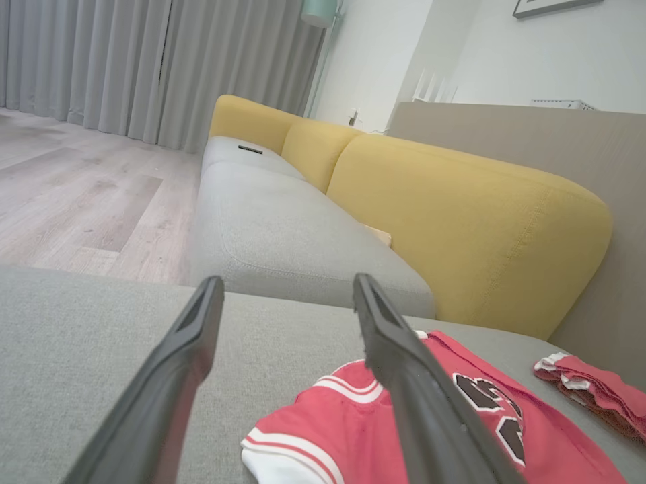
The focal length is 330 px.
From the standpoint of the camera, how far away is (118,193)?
1.66 meters

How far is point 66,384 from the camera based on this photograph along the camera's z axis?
0.22 metres

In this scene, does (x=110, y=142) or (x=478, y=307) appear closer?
(x=478, y=307)

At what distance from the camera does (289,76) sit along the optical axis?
347.5 centimetres

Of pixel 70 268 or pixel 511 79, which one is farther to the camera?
pixel 511 79

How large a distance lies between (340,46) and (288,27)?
2.385 feet

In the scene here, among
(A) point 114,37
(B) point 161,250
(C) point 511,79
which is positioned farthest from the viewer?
(A) point 114,37

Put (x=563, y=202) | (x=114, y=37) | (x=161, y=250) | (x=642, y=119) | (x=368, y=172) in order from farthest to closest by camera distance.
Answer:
(x=114, y=37)
(x=368, y=172)
(x=161, y=250)
(x=642, y=119)
(x=563, y=202)

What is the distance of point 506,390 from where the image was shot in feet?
1.24

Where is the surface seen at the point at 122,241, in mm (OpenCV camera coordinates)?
(-779, -3, 1198)

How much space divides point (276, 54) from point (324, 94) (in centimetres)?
75.3

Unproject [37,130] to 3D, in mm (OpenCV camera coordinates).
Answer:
(-2254, -899, 2351)

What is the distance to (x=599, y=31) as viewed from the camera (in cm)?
126.3

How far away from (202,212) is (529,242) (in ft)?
2.84

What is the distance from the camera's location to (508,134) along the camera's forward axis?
1210mm

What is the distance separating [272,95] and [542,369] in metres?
3.57

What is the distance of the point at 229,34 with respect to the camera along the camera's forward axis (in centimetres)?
315.2

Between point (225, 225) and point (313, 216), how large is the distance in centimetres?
30.0

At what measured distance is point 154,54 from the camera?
3.00 meters

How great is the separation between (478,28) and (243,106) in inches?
67.31

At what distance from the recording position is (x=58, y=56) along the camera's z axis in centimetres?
275.2

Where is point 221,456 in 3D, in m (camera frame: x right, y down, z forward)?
(-0.071, 0.151, 0.216)
